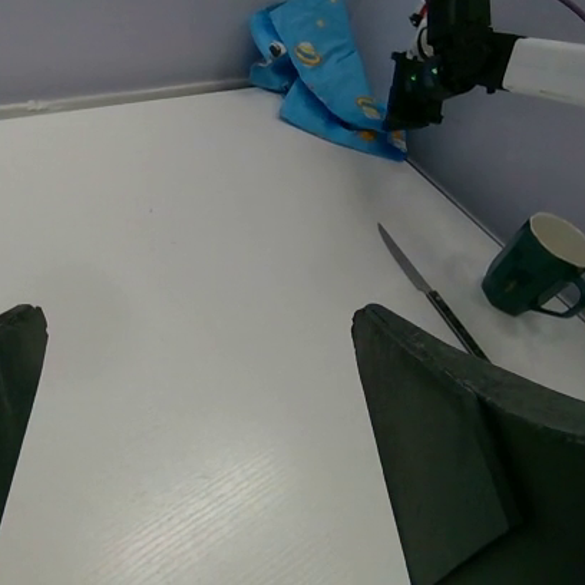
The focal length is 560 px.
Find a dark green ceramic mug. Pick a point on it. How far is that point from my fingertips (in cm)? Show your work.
Where the fingertips would meet: at (198, 310), depth ~ 14.9 cm
Dark green ceramic mug: at (536, 267), depth ~ 62.6 cm
Ahead = object depth - fingertip depth = 62.6 - 14.9 = 47.7 cm
Right of the fingertips ~ 36.1 cm
Down from the fingertips ~ 0.4 cm
Distance = sqrt(ahead**2 + right**2 + down**2) = sqrt(47.7**2 + 36.1**2 + 0.4**2) = 59.8 cm
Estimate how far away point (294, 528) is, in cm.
43.2
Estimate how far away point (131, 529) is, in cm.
39.7
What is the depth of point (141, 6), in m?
0.696
